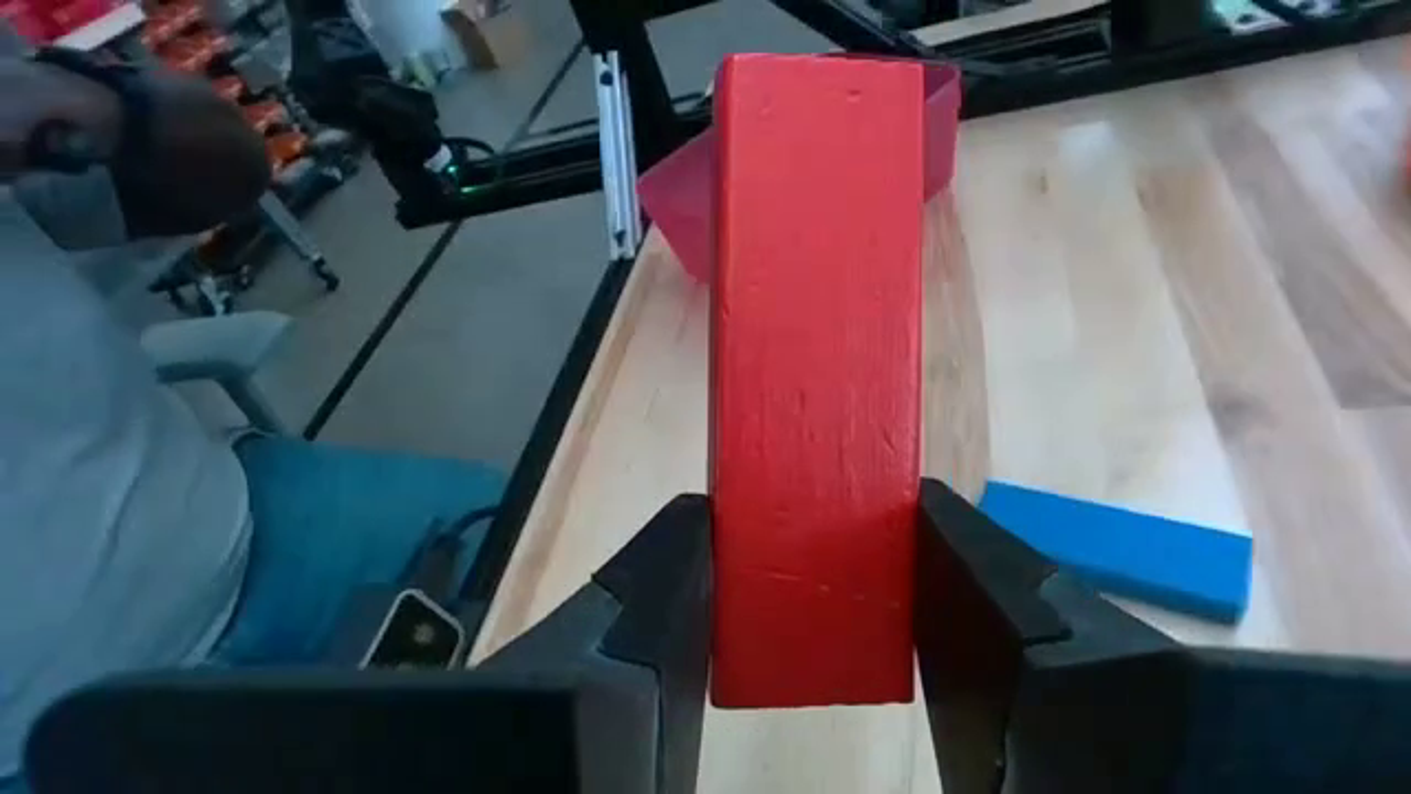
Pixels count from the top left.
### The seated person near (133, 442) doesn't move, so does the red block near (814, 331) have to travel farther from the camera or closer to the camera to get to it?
farther

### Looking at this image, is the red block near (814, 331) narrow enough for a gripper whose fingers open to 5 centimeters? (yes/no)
yes

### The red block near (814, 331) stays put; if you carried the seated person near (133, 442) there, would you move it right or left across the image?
right

